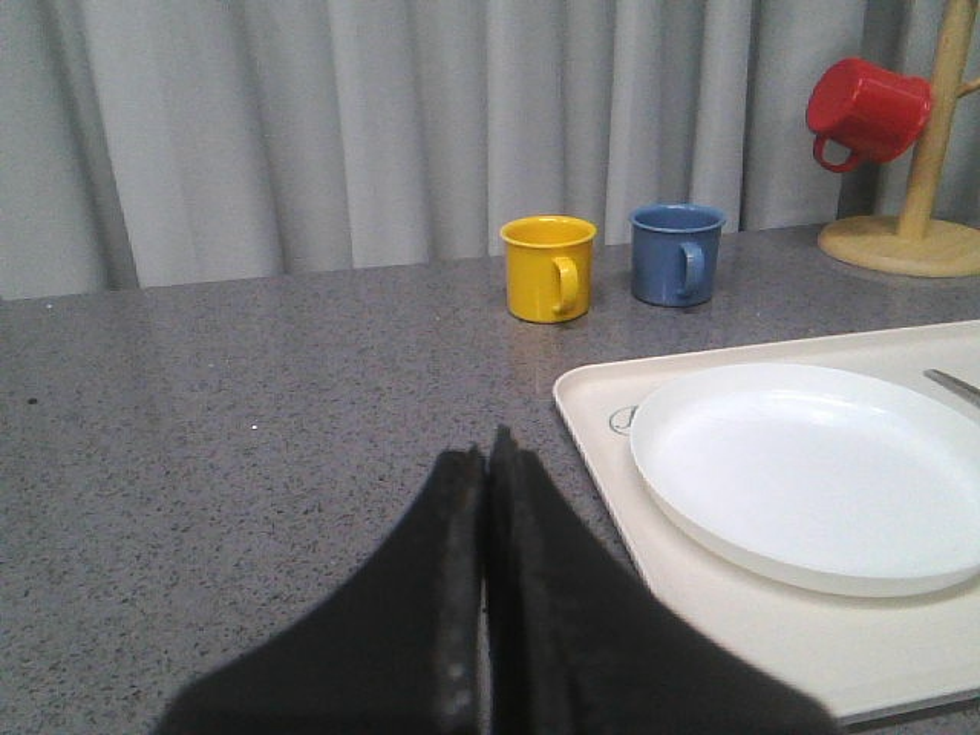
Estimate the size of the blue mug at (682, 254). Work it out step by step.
Real size ≈ 6.6 cm
Edge pixels: (633, 254), (717, 254)
Size in the image = 717 − 633 = 84 px
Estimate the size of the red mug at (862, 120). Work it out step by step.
Real size ≈ 9.2 cm
Edge pixels: (808, 103), (916, 137)
Size in the image = √((916 − 808)² + (137 − 103)²) = 113 px
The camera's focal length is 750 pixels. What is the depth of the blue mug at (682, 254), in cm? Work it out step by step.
Distance from the camera = focal length × real size ÷ size in the image = 750 × 6.6 ÷ 84 = 58.9 cm
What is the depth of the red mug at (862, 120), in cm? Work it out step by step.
Distance from the camera = focal length × real size ÷ size in the image = 750 × 9.2 ÷ 113 = 61.1 cm
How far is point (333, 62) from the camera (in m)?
0.665
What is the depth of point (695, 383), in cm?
46.0
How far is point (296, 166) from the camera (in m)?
0.706
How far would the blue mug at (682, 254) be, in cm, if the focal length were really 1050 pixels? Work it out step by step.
Distance from the camera = focal length × real size ÷ size in the image = 1050 × 6.6 ÷ 84 = 82.5 cm
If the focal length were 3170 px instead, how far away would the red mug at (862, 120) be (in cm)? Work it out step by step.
Distance from the camera = focal length × real size ÷ size in the image = 3170 × 9.2 ÷ 113 = 258.1 cm
